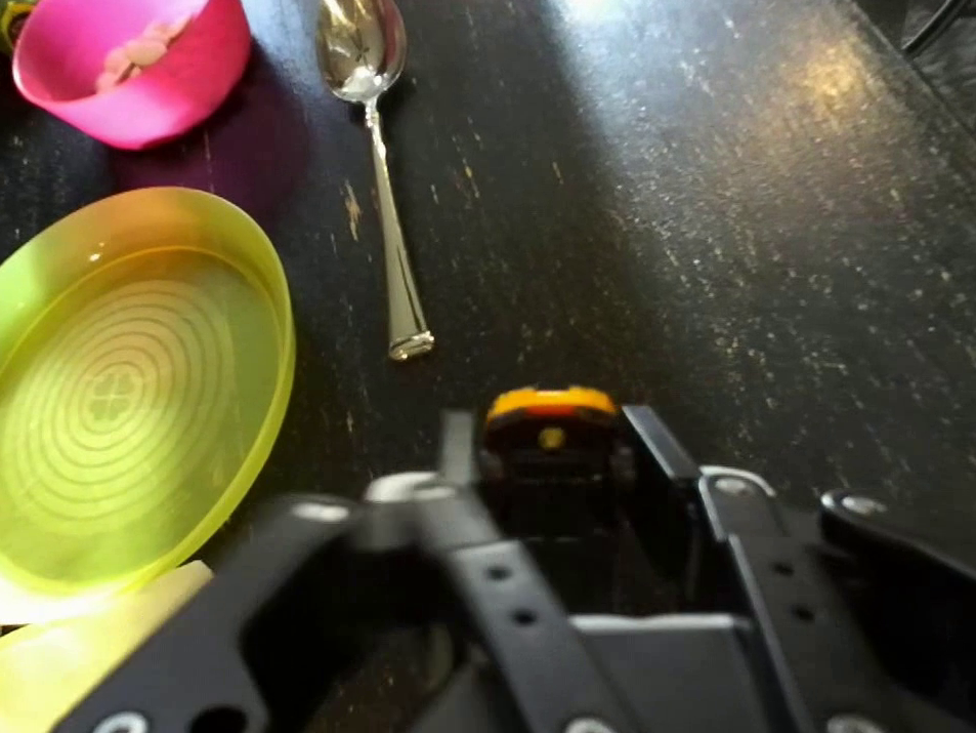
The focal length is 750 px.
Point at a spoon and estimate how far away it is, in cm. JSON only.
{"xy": [390, 220], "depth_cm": 30.1}
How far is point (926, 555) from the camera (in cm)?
10.6
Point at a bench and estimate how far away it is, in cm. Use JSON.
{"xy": [774, 253], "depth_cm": 24.4}
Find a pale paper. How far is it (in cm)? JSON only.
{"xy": [37, 656], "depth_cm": 26.9}
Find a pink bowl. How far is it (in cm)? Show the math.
Pixel: (191, 89)
Edges: (12, 73), (243, 73)
Apparent size = 243 - 12 = 231 px
Physical size ≈ 11.0 cm
Distance = focal length · physical size / apparent size = 750 · 11.0 / 231 = 35.7 cm
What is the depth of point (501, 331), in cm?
26.8
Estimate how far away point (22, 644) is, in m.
0.274
